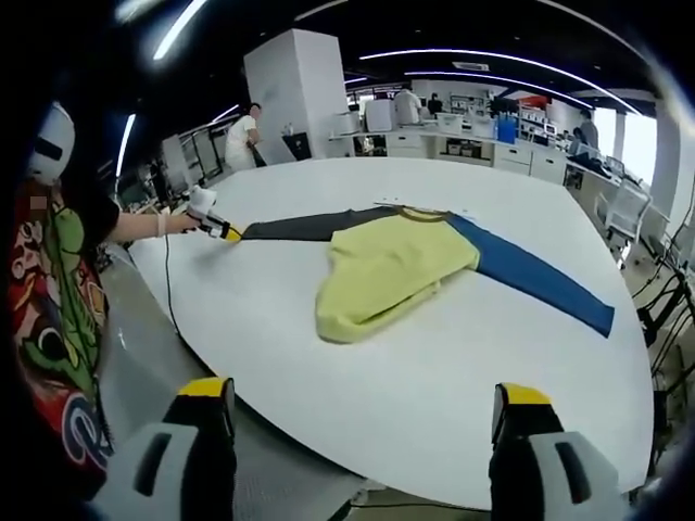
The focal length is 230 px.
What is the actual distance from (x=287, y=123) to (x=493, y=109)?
5.163 metres

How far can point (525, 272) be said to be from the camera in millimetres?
349

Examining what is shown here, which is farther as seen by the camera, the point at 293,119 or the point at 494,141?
the point at 293,119

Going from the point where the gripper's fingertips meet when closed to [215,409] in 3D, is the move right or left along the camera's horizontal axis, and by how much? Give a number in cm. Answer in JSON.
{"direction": "left", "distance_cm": 6.8}

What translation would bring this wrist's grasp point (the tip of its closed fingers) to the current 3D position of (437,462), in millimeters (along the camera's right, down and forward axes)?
(69, 138, 40)

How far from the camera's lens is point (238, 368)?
288 millimetres

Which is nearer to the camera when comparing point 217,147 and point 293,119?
point 293,119

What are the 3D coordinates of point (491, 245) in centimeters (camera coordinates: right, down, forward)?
(27.5, -6.4, 42.0)

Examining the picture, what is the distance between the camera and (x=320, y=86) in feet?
7.337

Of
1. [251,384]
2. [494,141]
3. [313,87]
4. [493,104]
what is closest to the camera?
[251,384]

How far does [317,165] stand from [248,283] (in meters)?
0.976

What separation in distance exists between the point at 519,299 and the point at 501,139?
2.357 metres

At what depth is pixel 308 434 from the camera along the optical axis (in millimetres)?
212

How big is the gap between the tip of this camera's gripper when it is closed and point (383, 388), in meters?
0.145

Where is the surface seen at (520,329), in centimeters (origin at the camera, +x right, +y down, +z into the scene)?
(23.6, 7.8, 26.9)

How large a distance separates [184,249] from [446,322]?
85.8cm

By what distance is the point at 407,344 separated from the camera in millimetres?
290

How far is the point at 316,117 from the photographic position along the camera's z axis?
2.397 meters

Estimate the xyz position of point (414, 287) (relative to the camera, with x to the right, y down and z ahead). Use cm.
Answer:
(8.2, 1.6, 33.7)

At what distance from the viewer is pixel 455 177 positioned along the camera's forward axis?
77.3cm

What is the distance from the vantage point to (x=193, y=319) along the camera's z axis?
376mm

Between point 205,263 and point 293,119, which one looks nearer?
point 205,263

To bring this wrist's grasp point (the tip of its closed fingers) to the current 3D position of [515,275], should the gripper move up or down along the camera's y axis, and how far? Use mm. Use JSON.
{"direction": "up", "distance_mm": 58}

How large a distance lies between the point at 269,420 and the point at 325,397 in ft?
0.262

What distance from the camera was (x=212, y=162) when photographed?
4870 mm

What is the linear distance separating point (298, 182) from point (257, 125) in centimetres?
281.4

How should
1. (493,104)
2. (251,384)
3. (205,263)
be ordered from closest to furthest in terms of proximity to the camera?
(251,384) < (205,263) < (493,104)
